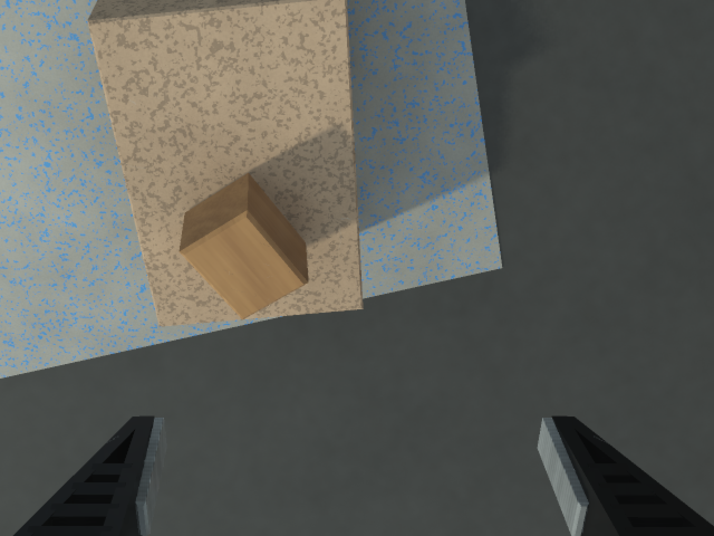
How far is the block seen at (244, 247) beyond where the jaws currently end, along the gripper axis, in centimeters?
11.7 centimetres forward.
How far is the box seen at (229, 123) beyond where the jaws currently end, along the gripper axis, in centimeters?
14.1 centimetres forward.
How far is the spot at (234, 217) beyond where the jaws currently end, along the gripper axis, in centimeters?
11.7 centimetres forward.
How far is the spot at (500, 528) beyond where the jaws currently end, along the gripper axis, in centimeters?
23.7 centimetres forward.
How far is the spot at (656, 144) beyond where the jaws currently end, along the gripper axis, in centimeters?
20.6 centimetres forward.
